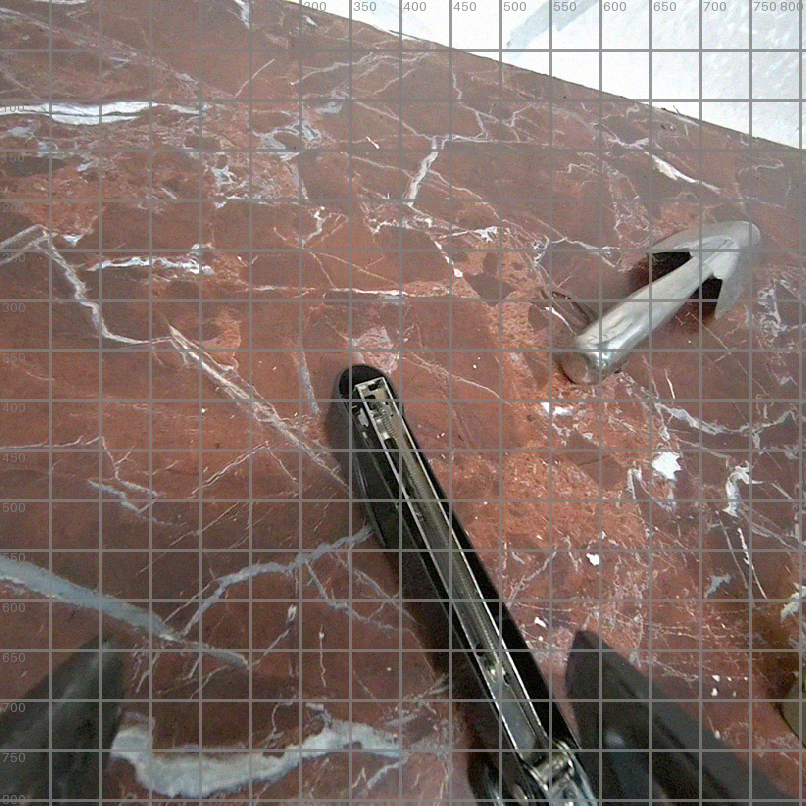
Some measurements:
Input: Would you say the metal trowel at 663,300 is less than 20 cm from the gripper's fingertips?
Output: No
